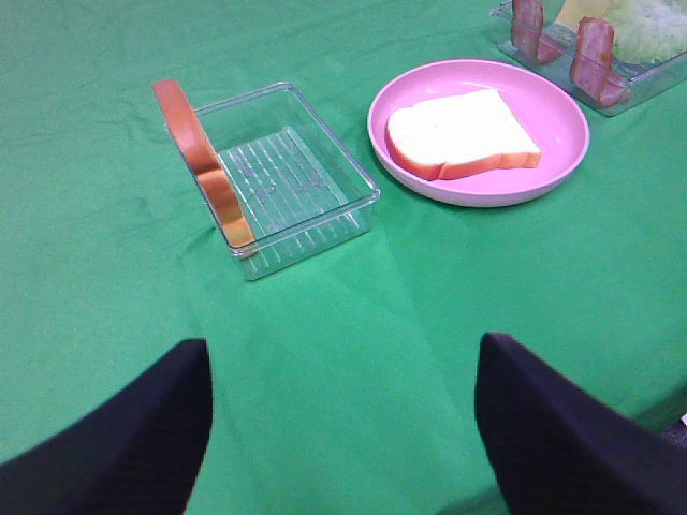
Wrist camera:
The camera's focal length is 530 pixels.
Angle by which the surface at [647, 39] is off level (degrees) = 48
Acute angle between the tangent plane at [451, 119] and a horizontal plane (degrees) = 1
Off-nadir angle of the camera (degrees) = 38
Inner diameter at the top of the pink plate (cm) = 20
